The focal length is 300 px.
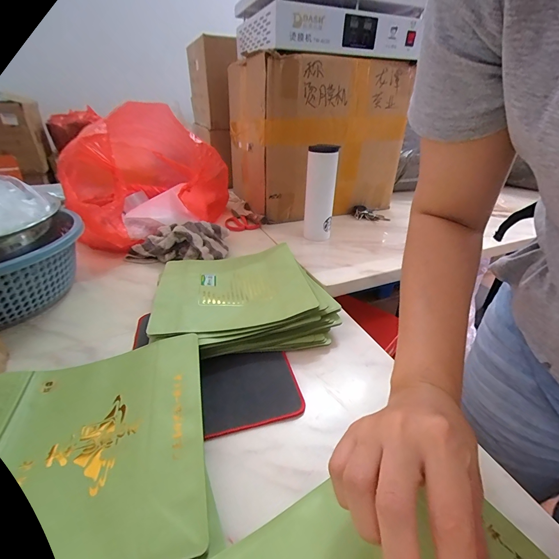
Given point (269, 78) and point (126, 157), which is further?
point (126, 157)

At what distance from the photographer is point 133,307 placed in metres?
0.53

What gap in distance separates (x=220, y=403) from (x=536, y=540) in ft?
1.02

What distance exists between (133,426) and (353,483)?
23.9 centimetres

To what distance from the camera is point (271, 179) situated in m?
0.80

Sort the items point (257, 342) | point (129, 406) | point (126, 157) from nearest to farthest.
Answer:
point (129, 406)
point (257, 342)
point (126, 157)

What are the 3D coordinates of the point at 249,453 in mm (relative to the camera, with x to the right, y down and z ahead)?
(-30, 178, 310)

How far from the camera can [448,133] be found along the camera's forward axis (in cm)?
24.6

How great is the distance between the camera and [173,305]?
1.450ft

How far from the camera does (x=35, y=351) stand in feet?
1.41

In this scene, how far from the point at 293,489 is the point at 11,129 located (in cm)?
253.8

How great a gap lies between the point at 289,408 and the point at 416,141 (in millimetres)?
1051

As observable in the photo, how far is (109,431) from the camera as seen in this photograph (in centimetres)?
30.3

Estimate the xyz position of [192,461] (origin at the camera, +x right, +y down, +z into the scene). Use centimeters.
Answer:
(-7.9, 16.6, 27.6)

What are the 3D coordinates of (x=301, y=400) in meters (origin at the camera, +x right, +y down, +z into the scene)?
(0.026, 0.145, 0.364)

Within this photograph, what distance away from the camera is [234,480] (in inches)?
11.37

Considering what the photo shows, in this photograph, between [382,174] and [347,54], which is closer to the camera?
[347,54]

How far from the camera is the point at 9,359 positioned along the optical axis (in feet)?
1.34

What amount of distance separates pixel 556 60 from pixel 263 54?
658 millimetres

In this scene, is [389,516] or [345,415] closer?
[389,516]

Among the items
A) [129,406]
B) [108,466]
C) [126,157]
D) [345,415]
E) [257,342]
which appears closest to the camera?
[108,466]

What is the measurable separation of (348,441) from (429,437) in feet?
0.16

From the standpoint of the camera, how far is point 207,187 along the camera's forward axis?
81.8 centimetres
